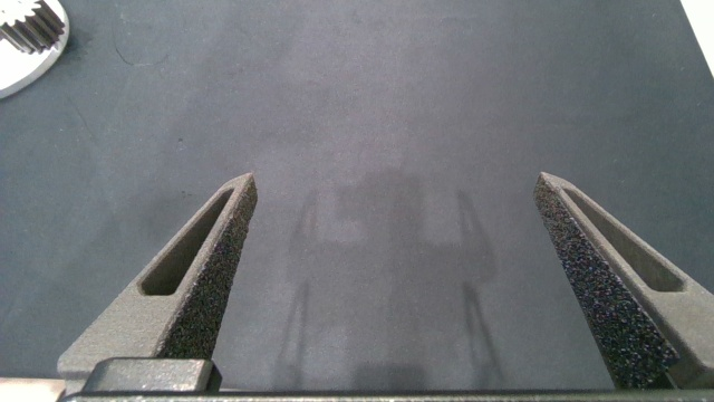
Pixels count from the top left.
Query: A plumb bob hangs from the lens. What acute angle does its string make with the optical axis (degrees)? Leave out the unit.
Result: 24
